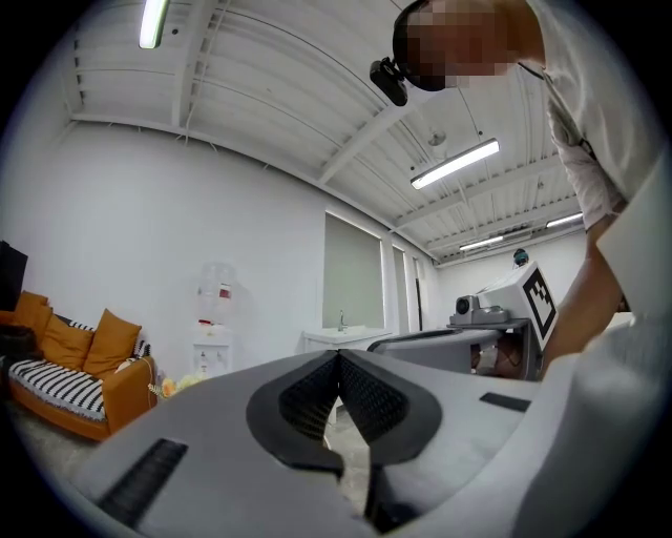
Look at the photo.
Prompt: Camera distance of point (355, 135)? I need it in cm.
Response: around 154.2 centimetres

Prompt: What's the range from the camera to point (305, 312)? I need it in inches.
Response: around 68.9 inches

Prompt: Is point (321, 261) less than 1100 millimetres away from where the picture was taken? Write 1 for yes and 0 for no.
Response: 0

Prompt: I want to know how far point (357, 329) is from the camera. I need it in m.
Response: around 2.113 metres

